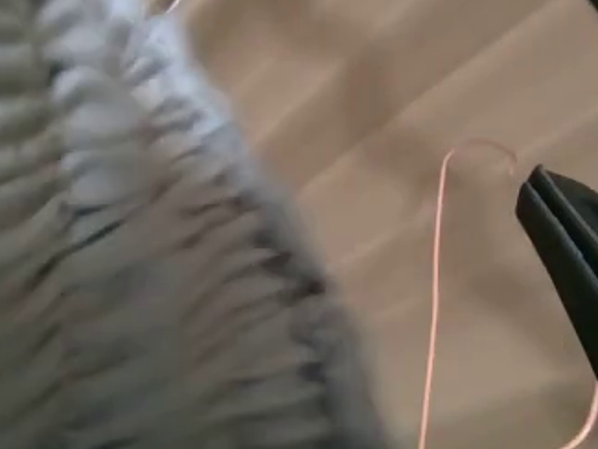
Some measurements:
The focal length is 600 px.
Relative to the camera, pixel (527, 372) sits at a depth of 69 centimeters.
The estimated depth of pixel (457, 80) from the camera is 57 centimeters.
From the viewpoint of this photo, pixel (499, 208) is 61 centimeters away.
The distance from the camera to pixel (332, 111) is 63 centimeters.
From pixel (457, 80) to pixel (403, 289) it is 25 centimeters.
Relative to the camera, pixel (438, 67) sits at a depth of 57 centimeters.
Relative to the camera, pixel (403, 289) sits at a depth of 70 centimeters.
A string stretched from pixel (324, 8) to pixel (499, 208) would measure 26 centimeters.
